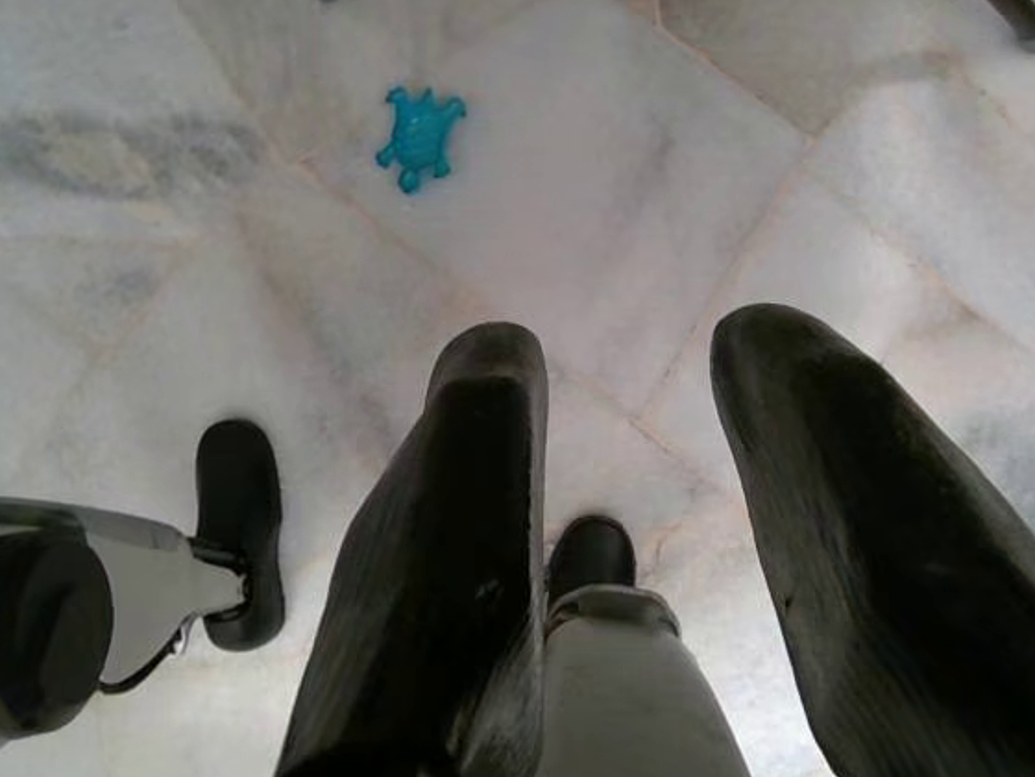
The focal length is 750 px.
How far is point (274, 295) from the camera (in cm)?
66.3
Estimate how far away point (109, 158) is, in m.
0.68
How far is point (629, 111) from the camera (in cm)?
65.0
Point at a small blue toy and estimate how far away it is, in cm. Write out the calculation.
Position in the image: (422, 134)
Opposite edges: (402, 190), (430, 89)
Apparent size = √((430 − 402)² + (190 − 89)²) = 105 px
Physical size ≈ 9.2 cm
Distance = focal length × physical size / apparent size = 750 × 9.2 / 105 = 65.7 cm
